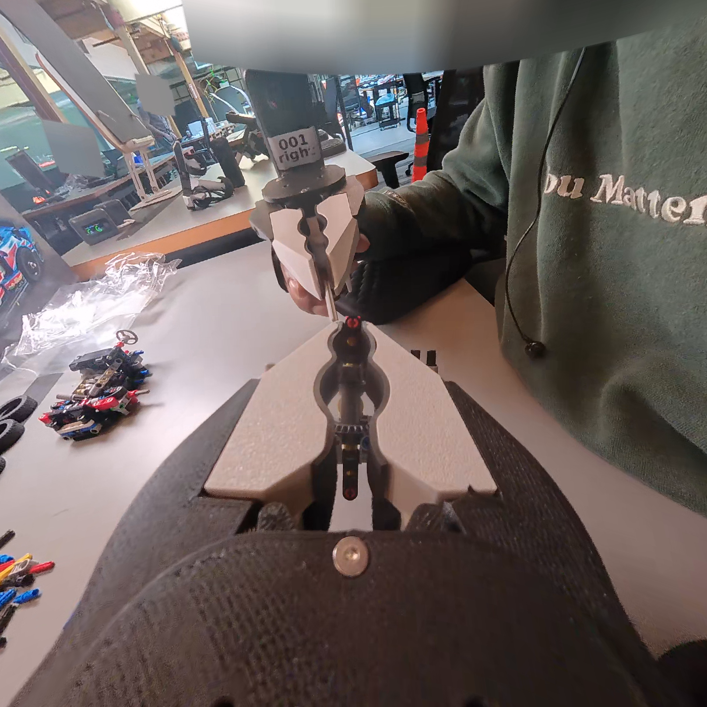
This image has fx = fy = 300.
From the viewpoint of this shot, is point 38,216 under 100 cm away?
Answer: No
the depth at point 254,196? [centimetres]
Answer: 68 cm
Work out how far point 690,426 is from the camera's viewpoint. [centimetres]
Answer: 14 cm
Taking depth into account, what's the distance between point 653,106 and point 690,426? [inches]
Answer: 6 in
